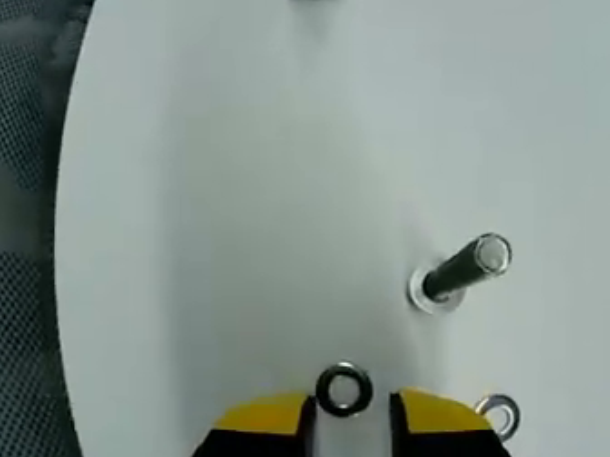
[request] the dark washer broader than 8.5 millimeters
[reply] yes
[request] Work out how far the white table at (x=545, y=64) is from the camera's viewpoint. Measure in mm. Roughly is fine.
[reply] 164 millimeters
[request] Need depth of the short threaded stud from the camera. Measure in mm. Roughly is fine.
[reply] 88 millimeters
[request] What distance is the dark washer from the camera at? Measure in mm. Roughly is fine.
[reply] 128 millimeters
